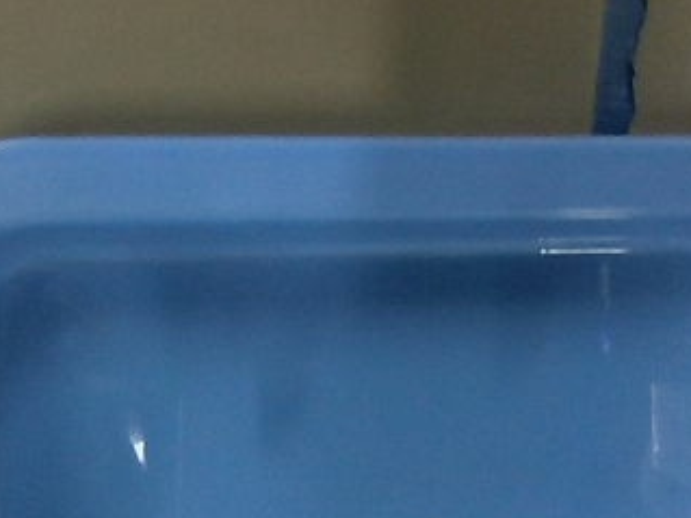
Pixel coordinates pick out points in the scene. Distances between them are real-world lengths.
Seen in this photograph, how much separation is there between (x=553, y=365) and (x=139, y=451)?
9.1 centimetres

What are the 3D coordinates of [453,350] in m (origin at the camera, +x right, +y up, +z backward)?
(0.023, -0.020, -0.216)

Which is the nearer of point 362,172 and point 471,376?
point 362,172

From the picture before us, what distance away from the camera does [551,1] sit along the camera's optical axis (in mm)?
211

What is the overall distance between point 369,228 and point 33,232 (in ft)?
0.20

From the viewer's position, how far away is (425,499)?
0.719 feet

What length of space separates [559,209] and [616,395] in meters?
0.06

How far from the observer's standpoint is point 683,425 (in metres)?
0.23

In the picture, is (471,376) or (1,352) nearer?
(1,352)

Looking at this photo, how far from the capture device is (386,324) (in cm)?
21.1

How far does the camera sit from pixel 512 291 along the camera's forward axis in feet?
0.71

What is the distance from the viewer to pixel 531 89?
0.21 m

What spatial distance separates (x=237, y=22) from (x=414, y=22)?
36mm

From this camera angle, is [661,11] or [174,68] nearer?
[174,68]

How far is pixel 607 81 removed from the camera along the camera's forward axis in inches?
8.52

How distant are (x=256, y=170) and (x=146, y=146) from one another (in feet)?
0.06

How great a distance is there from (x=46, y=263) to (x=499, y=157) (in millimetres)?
87

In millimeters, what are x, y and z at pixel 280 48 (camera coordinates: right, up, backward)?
(-13, 41, -199)

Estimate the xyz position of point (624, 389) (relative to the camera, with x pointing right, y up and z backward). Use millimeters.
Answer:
(62, -29, -227)

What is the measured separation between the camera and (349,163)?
174 millimetres

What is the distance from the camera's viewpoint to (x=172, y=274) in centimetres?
19.8

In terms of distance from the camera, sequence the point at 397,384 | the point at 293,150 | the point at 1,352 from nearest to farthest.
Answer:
the point at 293,150 < the point at 1,352 < the point at 397,384

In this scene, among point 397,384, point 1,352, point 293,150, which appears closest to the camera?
point 293,150
